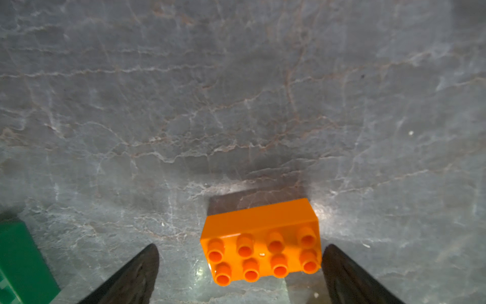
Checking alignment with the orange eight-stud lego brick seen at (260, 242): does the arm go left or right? right
